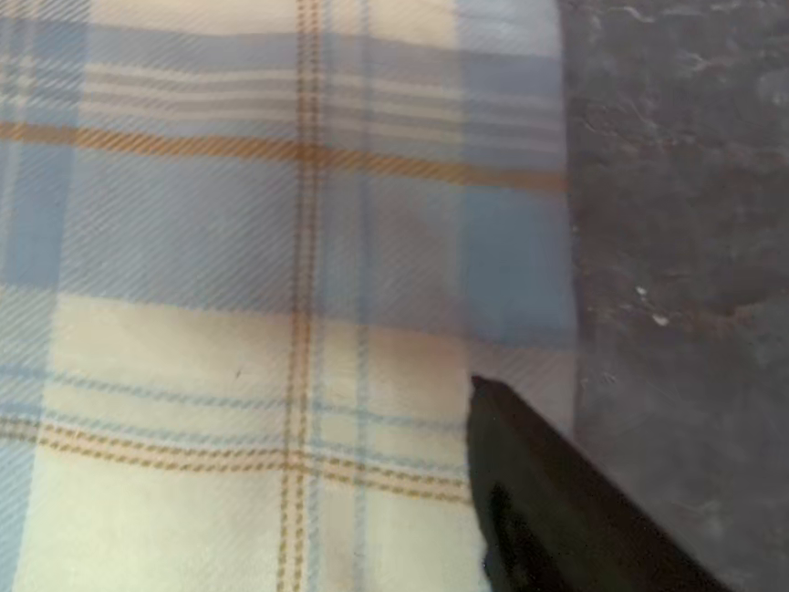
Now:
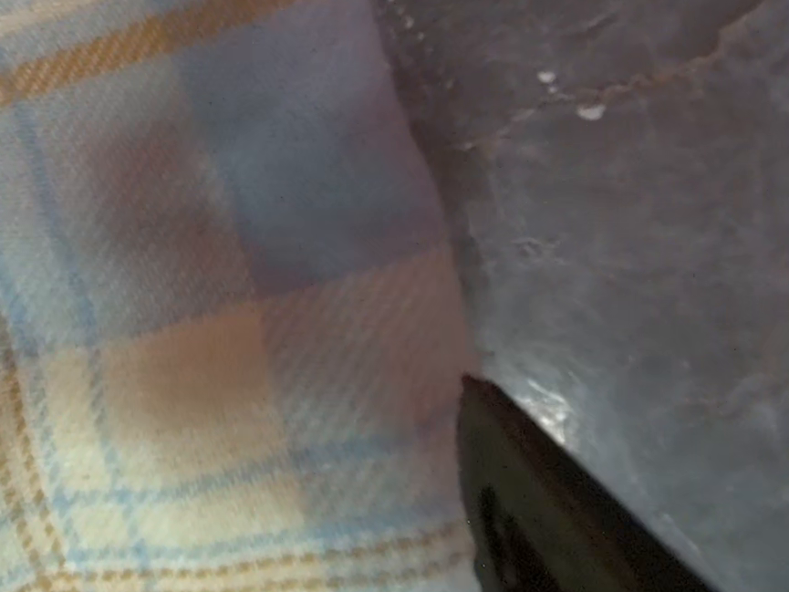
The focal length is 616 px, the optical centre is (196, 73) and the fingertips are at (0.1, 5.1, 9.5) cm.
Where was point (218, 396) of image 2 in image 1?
[437, 378]
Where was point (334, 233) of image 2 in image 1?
[515, 321]
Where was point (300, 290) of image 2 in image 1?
[490, 343]
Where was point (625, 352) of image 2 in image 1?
[647, 460]
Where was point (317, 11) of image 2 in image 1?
[542, 201]
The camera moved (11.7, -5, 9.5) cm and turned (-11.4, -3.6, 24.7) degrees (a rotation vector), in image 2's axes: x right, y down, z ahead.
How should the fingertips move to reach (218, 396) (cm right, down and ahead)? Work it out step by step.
In image 1: (437, 378)
Lens distortion: small
With the camera's turn undone = (437, 378) rotated by (11.4, 3.6, -24.7) degrees = (545, 118)
Parallax in x = 545 - 218 = 327 px
Pixels from centre = 545 - 196 = 349 px
Depth = (focal length × move right - pixels from centre × move ahead) / parallax = (616 × 11.7 - 349 × 9.5) / 327 = (7207.2 - 3315.5) / 327 = 3891.7 / 327 = 11.9 cm
Right of the camera ≈ 0.4 cm
Down from the camera ≈ 5.8 cm
Offset = (right, down, depth) - fingertips = (0.4, 5.8, 11.9) - (0.1, 5.1, 9.5) = (0.3, 0.7, 2.4) cm
Between the fingers? no
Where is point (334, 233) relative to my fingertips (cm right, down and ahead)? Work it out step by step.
In image 1: (515, 321)
Lens distortion: small
With the camera's turn undone = (515, 321) rotated by (11.4, 3.6, -24.7) degrees = (602, 37)
Parallax in x = 602 - 334 = 268 px
Pixels from centre = 602 - 196 = 406 px
Depth = (focal length × move right - pixels from centre × move ahead) / parallax = (616 × 11.7 - 406 × 9.5) / 268 = (7207.2 - 3857) / 268 = 3350.2 / 268 = 12.5 cm
Right of the camera ≈ 2.8 cm
Down from the camera ≈ 3.0 cm
Offset = (right, down, depth) - fingertips = (2.8, 3.0, 12.5) - (0.1, 5.1, 9.5) = (2.7, -2.1, 3.0) cm
Between the fingers? no
